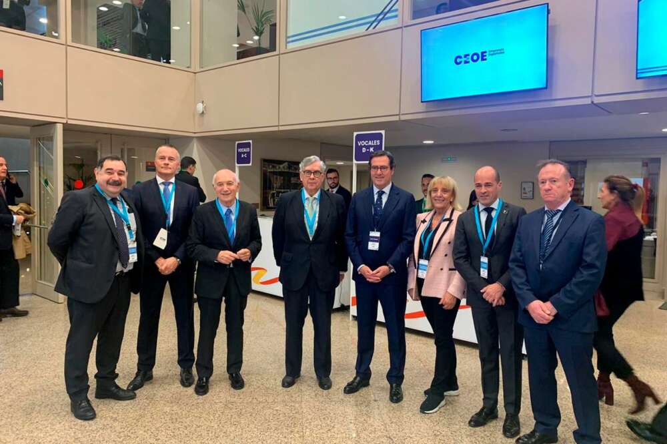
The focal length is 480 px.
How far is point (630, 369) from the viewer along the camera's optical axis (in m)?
3.23

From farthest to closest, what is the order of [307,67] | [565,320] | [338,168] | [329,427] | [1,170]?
[338,168] → [307,67] → [1,170] → [329,427] → [565,320]

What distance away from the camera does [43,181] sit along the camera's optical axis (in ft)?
20.9

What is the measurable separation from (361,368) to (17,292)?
426 cm

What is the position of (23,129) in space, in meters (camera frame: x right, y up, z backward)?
(-5.60, 1.66, -8.65)

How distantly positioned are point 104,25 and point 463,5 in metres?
4.85

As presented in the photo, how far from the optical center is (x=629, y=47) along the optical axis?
4191 mm

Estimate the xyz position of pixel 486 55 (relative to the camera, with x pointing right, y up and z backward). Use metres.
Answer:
(1.54, 1.67, -4.83)

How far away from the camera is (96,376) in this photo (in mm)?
3336

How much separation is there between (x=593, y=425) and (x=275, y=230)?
94.4 inches

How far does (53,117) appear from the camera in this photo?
6.04 m

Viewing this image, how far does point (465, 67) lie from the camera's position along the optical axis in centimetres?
496

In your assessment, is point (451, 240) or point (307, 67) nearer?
point (451, 240)

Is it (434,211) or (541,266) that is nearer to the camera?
(541,266)

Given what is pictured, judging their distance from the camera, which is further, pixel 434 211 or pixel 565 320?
pixel 434 211

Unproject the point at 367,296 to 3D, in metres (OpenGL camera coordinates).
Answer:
(0.25, -0.54, -3.46)

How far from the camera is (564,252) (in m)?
2.54

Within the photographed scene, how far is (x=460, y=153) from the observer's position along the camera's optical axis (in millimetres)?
9133

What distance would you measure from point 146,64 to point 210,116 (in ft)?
3.83

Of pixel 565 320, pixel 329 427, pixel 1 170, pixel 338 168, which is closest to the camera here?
pixel 565 320

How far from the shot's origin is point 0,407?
127 inches

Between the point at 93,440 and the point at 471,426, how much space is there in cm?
231

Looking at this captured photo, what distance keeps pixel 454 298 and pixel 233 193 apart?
1706 millimetres
